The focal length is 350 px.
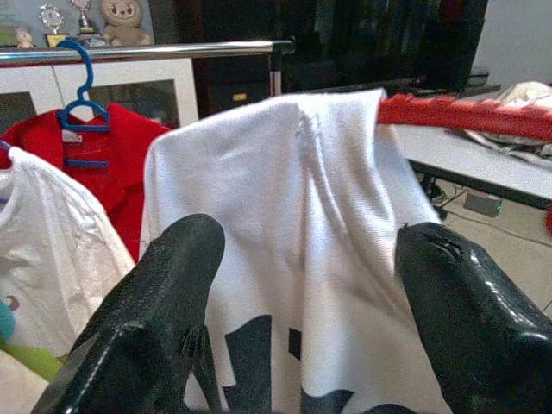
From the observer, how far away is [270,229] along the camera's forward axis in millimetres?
122

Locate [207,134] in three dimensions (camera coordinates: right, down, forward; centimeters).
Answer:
(-2.5, -2.6, 12.2)

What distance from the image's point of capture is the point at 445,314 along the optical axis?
0.074 meters

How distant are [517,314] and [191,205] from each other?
4.29 inches

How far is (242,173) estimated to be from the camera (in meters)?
0.122

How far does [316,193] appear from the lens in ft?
0.345

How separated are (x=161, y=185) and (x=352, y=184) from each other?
76 millimetres

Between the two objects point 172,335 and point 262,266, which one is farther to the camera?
point 262,266

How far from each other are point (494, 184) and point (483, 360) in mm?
574

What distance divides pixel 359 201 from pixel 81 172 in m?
0.495

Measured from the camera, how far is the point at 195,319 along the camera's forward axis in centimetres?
7.5

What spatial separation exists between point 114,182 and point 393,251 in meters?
0.465

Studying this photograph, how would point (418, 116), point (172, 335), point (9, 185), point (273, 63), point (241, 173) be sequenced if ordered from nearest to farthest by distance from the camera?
point (172, 335), point (418, 116), point (241, 173), point (9, 185), point (273, 63)

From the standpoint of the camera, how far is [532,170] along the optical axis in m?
0.598

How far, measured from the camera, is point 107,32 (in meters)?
1.112

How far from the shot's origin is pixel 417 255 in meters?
0.088

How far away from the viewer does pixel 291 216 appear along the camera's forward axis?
0.116 m

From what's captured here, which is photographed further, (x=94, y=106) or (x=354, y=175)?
(x=94, y=106)

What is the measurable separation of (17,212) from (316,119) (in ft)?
1.453

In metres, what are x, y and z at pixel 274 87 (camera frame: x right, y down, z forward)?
(-0.009, -0.229, 0.663)

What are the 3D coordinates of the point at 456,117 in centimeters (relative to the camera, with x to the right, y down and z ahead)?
(4.4, -2.3, 8.6)

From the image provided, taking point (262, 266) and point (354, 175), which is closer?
point (354, 175)

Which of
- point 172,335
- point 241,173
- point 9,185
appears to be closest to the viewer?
point 172,335
